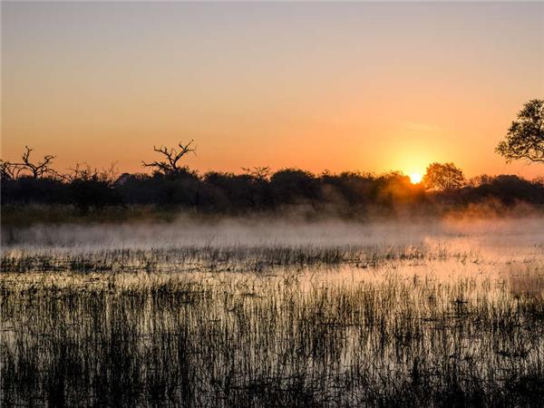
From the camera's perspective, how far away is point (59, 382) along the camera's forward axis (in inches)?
350

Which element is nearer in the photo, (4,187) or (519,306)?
(519,306)

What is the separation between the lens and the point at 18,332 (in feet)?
38.6

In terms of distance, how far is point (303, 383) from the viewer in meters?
8.81

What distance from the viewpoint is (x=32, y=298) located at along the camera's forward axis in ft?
49.5

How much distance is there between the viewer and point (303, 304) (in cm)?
1351

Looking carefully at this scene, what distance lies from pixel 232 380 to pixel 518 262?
1599 cm

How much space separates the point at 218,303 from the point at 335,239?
20.4 metres

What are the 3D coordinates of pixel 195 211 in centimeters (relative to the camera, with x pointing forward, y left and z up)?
(4609, 503, -51)

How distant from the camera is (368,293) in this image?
14828 mm

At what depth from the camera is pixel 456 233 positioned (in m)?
41.0

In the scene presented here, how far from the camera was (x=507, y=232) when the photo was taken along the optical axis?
134 ft

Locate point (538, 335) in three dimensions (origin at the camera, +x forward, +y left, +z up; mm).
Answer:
(11055, -4187, -2061)

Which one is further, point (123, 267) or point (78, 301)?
point (123, 267)

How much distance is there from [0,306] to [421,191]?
2186 inches

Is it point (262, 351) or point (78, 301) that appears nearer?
point (262, 351)

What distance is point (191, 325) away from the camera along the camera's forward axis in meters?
12.1

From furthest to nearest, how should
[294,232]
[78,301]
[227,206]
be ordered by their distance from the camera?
[227,206], [294,232], [78,301]

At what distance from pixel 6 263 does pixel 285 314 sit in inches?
501

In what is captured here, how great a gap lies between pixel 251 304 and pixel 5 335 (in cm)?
469

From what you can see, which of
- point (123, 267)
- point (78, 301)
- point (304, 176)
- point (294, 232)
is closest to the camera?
point (78, 301)

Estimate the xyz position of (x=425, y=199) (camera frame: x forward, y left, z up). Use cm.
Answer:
(6462, -1414, 46)

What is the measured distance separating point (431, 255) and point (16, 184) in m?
46.6
